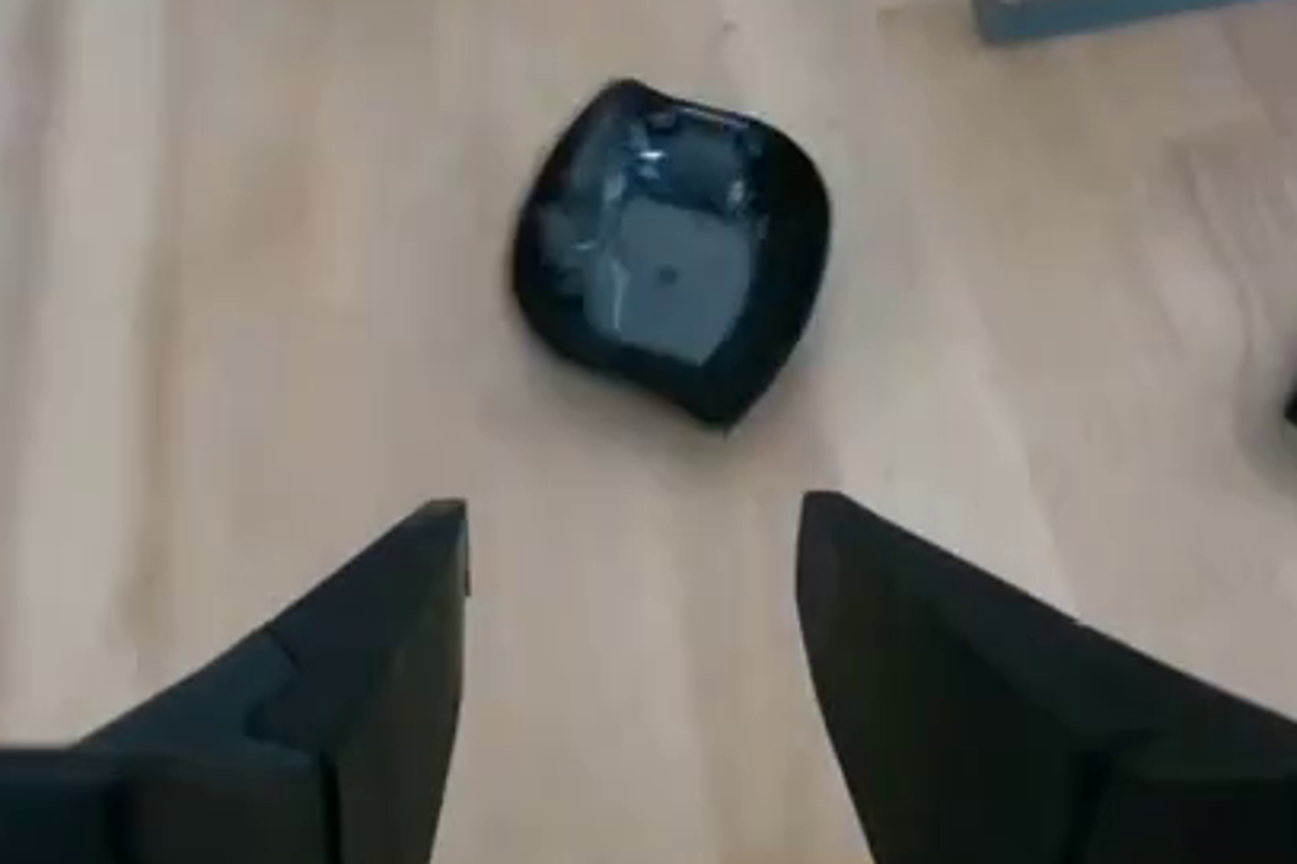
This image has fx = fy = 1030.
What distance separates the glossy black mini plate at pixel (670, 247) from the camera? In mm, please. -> The glossy black mini plate at pixel (670, 247) sits about 285 mm away.
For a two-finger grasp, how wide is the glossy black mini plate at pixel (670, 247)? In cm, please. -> That'd be about 8.4 cm.
